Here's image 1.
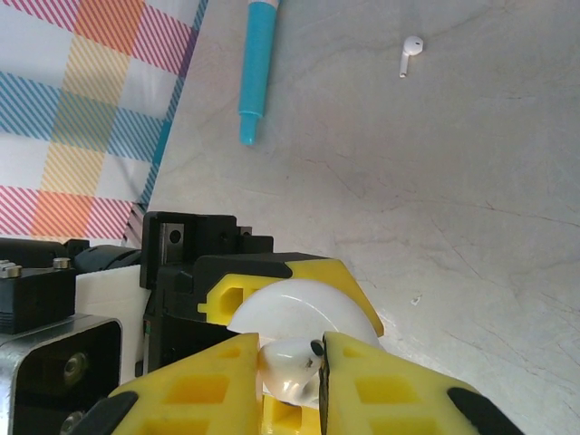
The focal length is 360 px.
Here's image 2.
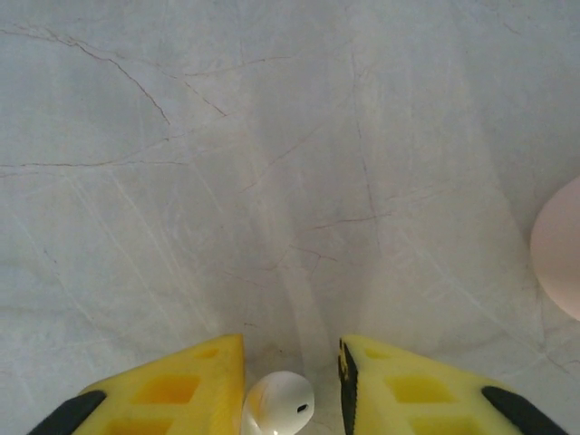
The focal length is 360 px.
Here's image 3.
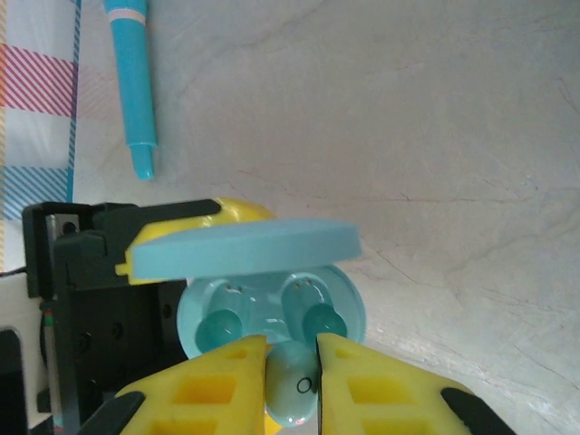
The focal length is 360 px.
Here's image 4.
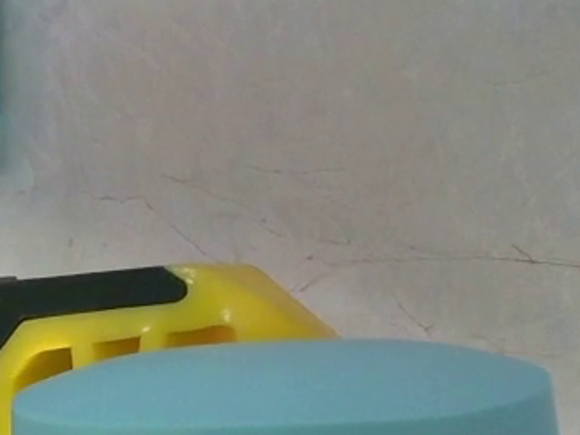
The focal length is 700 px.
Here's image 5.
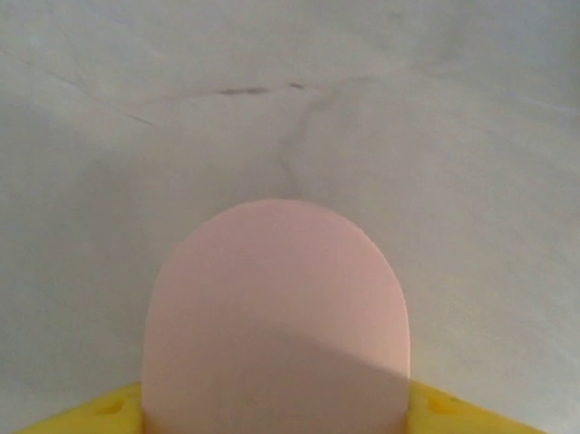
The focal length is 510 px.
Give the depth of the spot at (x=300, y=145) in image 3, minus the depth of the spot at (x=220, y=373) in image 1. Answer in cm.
19.8
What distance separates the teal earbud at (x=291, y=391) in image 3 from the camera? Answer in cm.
8.5
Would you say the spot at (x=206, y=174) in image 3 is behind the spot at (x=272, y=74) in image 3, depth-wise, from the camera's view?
yes
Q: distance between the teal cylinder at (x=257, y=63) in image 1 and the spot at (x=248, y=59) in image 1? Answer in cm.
1.4
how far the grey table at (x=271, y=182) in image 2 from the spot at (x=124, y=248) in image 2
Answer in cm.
4.7
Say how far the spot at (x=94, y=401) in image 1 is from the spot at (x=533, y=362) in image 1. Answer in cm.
25.5
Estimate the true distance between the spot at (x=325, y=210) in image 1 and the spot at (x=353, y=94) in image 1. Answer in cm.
11.9
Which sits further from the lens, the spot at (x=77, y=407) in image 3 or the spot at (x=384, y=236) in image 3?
spot at (x=384, y=236) in image 3
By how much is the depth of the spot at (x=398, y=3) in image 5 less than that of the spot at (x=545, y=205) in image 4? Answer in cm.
10.9
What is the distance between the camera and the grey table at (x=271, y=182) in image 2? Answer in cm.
10.0
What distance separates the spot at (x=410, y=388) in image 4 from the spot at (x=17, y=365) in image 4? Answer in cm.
6.0
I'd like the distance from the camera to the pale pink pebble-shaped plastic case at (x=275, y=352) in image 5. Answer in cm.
7.6
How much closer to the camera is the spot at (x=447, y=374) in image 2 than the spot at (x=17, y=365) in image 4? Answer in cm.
3.1
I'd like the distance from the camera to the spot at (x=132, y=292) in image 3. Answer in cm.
14.7
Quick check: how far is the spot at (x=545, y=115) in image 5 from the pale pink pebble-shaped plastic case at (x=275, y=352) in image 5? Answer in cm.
7.7
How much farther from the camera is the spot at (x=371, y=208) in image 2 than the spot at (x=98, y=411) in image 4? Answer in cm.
2.8
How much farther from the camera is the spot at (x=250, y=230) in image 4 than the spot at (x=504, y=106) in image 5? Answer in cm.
16.7
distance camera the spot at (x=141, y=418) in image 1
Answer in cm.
5.6
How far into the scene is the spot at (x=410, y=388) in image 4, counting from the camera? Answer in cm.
7.1
